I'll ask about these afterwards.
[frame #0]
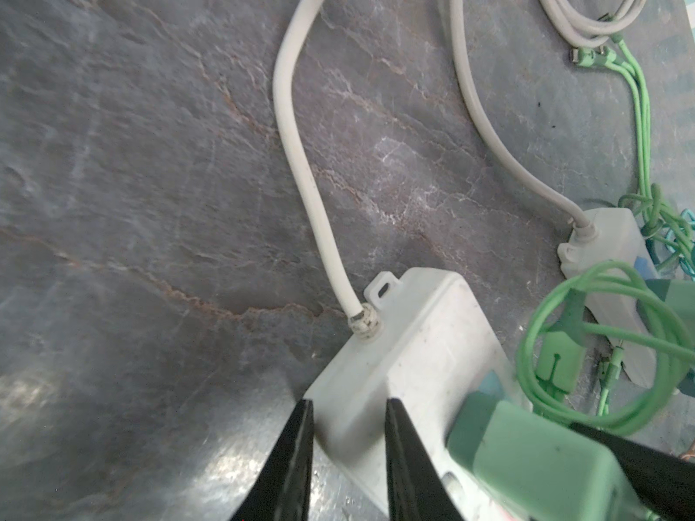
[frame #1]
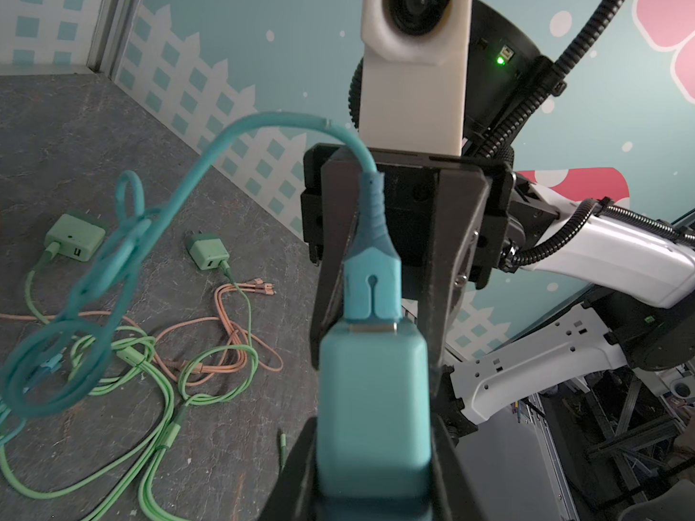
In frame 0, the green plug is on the right.
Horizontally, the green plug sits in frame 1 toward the left.
